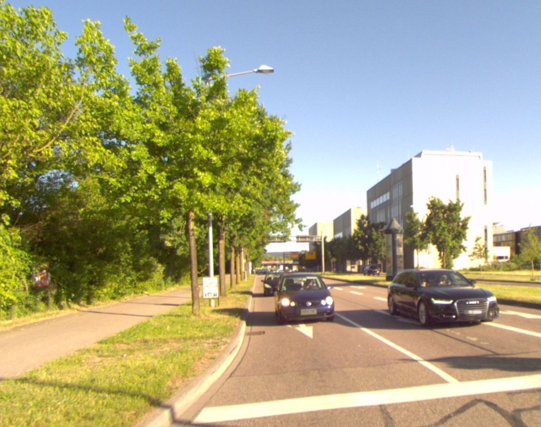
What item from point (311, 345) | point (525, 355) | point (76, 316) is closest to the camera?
point (525, 355)

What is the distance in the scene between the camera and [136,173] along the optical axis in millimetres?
15060

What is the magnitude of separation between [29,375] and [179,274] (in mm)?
32366

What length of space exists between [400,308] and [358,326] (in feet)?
4.45

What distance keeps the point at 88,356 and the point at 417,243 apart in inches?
2304

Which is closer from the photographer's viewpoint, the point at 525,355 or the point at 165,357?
the point at 525,355

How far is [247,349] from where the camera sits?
952 cm

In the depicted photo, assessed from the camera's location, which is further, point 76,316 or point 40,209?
point 76,316

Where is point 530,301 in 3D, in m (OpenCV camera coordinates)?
(9.09, 2.98, 13.10)

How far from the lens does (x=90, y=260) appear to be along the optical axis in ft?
66.0

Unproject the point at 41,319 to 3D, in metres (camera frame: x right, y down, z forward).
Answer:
(-6.74, 3.39, 14.71)

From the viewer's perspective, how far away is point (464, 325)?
1025cm

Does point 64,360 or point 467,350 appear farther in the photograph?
point 64,360

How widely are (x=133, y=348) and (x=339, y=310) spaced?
8.60 metres

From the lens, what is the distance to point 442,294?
34.5ft

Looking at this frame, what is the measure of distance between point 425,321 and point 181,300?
15849 millimetres

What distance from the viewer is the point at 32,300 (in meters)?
15.1

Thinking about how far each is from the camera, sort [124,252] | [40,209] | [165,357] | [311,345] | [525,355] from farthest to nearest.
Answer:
[124,252], [40,209], [311,345], [165,357], [525,355]

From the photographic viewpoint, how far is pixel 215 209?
1276 centimetres

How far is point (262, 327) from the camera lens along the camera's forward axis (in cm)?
1291

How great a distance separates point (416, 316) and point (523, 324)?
2837mm

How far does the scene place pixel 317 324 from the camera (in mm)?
12786

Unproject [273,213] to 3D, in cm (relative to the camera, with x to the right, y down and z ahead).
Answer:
(72, 16, 4048)
